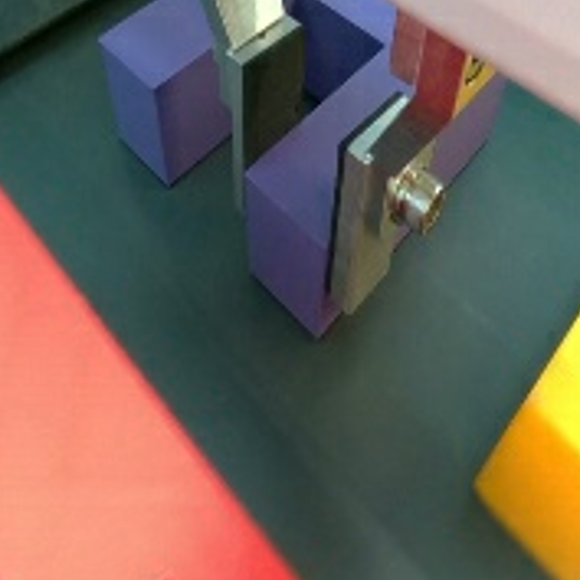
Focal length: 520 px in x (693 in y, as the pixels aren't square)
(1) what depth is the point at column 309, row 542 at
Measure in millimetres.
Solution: approximately 126 mm
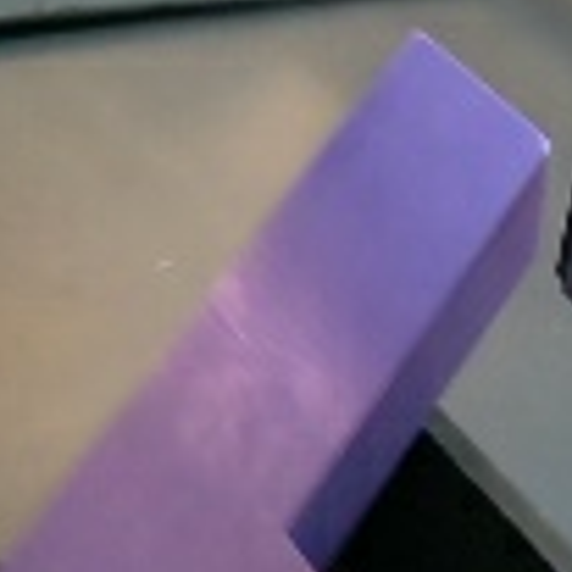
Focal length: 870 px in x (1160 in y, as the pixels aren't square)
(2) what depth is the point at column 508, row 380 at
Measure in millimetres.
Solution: approximately 272 mm
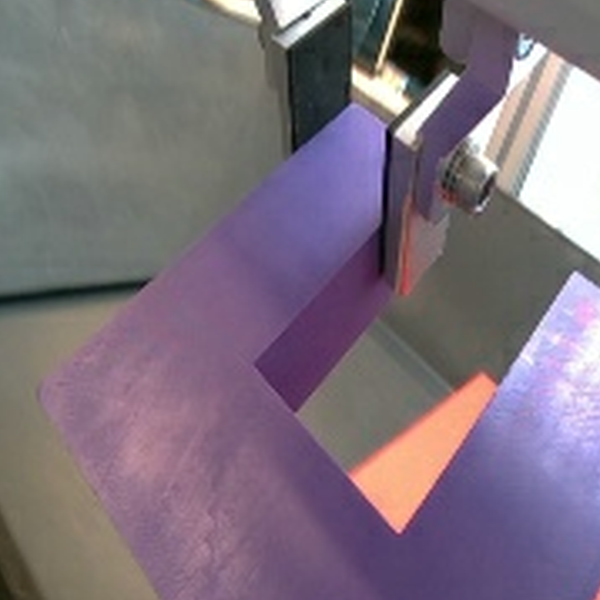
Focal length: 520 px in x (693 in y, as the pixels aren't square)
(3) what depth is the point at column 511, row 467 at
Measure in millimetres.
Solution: approximately 96 mm
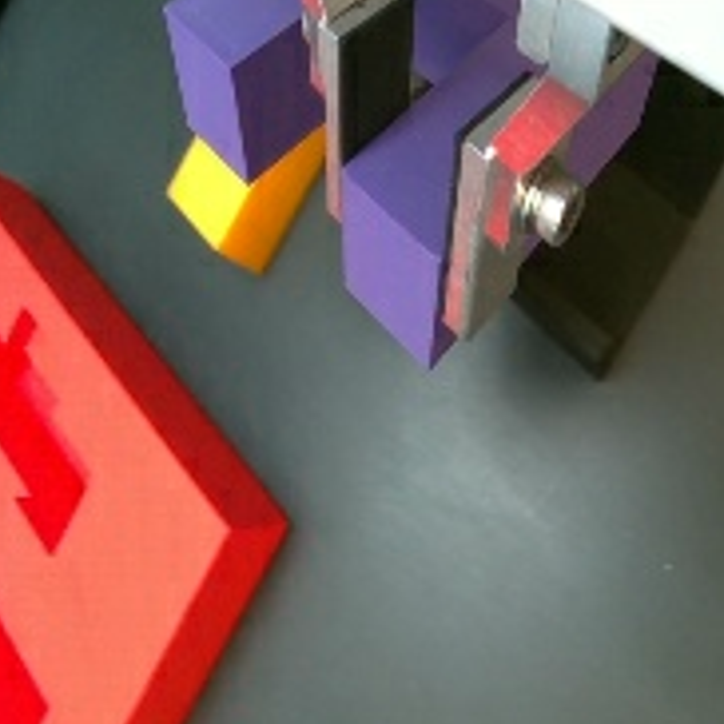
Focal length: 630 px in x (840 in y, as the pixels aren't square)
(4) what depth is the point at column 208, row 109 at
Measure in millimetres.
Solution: approximately 191 mm
